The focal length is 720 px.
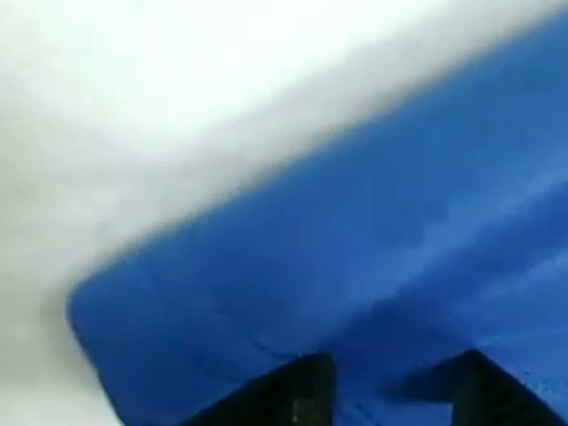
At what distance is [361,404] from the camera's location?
0.417 feet

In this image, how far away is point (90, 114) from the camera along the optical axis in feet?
0.347

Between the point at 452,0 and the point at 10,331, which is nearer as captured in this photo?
the point at 452,0

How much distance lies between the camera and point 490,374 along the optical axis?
0.376 feet

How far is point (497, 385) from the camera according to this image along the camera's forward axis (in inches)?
4.40

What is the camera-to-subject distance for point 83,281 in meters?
0.119

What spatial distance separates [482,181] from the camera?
10.6cm

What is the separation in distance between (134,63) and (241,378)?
5.6 centimetres

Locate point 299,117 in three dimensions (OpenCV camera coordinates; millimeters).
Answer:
(2, -14, 107)

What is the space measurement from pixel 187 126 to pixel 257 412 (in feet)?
0.145

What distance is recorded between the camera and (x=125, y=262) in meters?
0.117

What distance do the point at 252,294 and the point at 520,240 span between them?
0.044m

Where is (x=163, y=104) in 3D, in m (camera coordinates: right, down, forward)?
(-0.017, -0.015, 0.105)

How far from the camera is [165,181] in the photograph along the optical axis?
4.38 inches

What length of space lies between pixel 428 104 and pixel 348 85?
0.012 metres

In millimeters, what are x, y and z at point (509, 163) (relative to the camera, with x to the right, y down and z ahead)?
(33, -7, 105)

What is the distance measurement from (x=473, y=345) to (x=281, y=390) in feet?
0.112

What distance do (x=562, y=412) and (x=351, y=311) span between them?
0.046m

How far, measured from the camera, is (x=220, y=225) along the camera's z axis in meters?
0.113
